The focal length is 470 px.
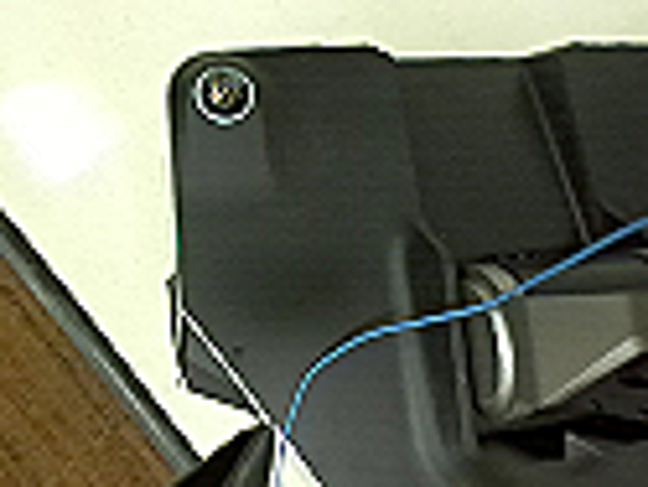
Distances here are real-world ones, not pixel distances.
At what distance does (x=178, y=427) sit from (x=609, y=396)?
562 mm

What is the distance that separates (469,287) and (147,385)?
486mm

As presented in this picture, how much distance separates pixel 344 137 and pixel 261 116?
0.08 m

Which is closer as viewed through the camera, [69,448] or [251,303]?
[251,303]

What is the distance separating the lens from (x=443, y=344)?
385mm

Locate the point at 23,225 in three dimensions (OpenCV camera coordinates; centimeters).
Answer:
(-41.3, -2.5, 65.9)

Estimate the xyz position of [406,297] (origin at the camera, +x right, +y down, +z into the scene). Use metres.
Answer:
(0.072, 0.047, 0.406)

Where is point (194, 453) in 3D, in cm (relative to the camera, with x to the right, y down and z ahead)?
(-18.2, 29.6, 66.6)

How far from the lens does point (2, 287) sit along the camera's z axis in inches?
25.52

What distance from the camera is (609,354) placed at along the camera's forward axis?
27.4 centimetres

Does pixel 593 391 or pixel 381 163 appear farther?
pixel 381 163

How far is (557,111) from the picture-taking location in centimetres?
51.2

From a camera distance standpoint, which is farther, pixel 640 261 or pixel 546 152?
pixel 546 152

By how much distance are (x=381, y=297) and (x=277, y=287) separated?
0.09m

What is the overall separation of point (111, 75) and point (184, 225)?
40.9cm

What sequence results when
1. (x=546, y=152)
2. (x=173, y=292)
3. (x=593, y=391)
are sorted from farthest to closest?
(x=546, y=152) → (x=173, y=292) → (x=593, y=391)

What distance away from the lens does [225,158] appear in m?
0.43

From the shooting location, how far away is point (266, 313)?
1.327 feet

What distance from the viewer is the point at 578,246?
1.621 feet

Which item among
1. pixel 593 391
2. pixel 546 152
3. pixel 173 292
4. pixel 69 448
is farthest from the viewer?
pixel 69 448

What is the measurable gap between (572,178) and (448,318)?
0.24 metres

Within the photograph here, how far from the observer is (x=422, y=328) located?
39.3 centimetres

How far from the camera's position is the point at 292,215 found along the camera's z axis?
0.43m
